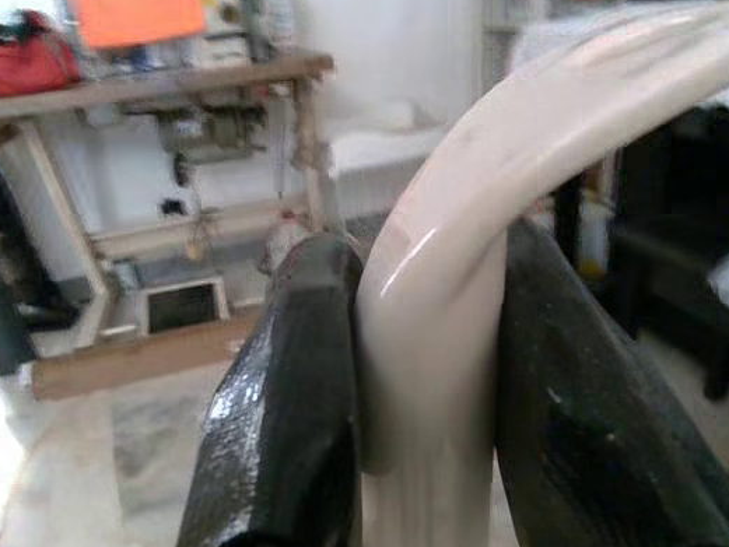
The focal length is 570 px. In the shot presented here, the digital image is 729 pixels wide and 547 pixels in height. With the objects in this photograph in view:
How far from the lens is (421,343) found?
0.218ft

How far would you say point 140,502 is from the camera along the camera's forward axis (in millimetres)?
1078

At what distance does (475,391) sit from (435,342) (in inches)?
0.40

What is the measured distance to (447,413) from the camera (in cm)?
7.2

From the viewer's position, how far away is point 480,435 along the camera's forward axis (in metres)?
0.077

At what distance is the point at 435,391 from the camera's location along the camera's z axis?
7.0 centimetres

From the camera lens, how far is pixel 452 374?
0.069m

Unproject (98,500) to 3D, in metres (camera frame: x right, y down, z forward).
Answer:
(-0.517, 0.440, 1.093)

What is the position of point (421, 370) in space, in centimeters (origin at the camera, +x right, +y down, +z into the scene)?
(0.7, 1.2, 6.9)

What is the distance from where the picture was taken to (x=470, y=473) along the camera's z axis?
0.081m

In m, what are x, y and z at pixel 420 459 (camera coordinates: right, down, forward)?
(0.008, 0.025, 0.077)

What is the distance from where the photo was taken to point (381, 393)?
73 mm

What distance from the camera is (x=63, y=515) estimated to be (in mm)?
1071
